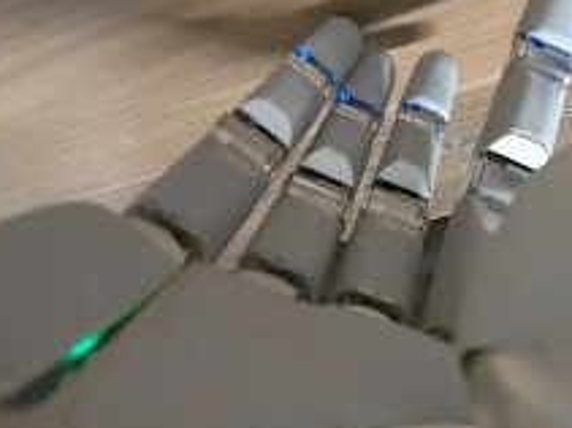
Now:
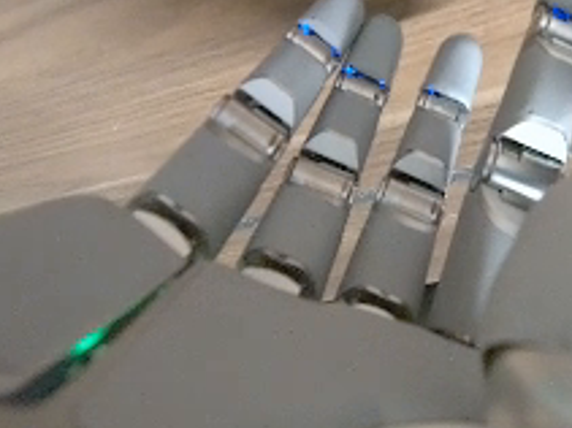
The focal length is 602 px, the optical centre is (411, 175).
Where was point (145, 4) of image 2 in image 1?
[159, 35]
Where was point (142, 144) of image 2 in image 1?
[153, 151]
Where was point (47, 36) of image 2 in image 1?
[49, 75]
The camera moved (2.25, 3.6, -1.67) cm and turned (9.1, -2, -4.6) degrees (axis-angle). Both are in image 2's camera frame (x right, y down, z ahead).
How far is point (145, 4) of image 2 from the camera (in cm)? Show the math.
In image 1: (159, 35)
Lens distortion: small, but non-square pixels can throw off triangulation
Estimated depth ≈ 19.2 cm
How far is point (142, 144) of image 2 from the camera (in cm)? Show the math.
In image 1: (153, 151)
Lens distortion: small
With the camera's turn undone = (153, 151) rotated by (-9.1, 2, 4.6) degrees = (176, 227)
Shift in y = 227 − 144 = 83 px
Pixels from centre = 227 − 175 = 52 px
Depth = (focal length × move down − pixels from centre × move ahead) / shift = (602 × 3.6 − 52 × (-1.67)) / 83 = (2167.2 − (-86.84)) / 83 = 2254.04 / 83 = 27.2 cm
